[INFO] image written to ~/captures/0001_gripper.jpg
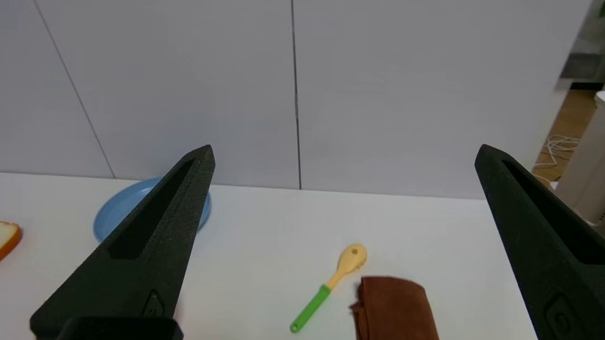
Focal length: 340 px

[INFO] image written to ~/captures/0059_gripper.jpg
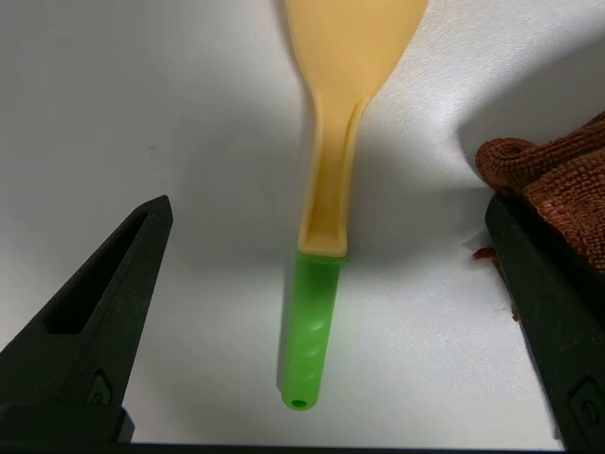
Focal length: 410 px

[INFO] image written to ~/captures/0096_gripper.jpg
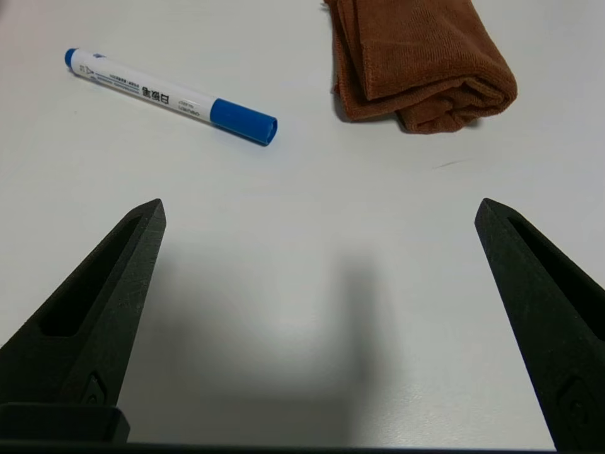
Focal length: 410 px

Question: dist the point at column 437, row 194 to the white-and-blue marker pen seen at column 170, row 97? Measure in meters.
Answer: 0.168

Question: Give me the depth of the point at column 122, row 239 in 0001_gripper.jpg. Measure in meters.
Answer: 0.079

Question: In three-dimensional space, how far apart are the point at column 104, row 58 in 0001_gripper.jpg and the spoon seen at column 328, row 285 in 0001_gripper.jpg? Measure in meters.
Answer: 0.505

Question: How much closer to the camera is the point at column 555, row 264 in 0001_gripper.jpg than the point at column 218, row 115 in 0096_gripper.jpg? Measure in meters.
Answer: 0.166

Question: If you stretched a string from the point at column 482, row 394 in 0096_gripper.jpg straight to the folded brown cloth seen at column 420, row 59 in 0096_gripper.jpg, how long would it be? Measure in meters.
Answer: 0.172

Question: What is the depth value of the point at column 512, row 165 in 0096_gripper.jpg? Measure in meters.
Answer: 0.259

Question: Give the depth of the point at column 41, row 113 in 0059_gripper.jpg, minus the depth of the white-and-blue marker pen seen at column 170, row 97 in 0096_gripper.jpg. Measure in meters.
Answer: -0.120

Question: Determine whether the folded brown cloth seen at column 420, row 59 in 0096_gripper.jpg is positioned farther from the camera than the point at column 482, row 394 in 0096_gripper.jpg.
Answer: yes

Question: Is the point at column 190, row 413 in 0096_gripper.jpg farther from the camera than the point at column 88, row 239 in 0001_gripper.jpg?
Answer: no

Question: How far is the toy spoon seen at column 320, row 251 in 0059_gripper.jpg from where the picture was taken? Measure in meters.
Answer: 0.122

